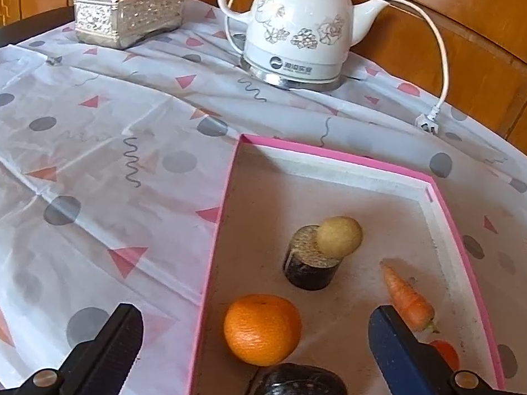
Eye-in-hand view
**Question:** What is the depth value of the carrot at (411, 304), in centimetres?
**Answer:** 20.2 cm

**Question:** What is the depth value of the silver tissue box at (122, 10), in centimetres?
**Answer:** 41.6 cm

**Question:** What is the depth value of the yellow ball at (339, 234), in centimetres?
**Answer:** 19.1 cm

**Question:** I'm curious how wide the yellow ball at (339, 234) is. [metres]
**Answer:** 0.027 m

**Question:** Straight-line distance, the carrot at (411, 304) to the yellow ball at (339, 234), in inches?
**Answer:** 2.8 in

